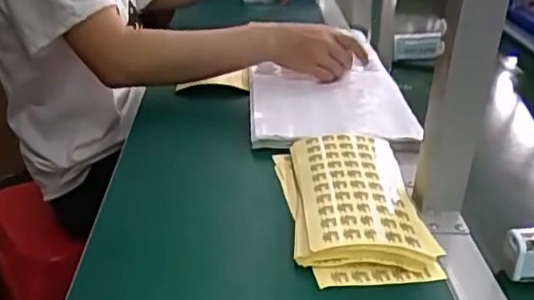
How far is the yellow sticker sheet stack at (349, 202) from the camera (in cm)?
59.7
